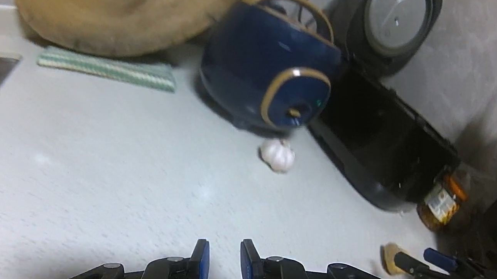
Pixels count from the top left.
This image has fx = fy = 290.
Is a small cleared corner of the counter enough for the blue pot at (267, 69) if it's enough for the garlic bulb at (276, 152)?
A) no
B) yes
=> A
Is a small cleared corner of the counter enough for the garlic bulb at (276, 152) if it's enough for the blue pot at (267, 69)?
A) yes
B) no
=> A
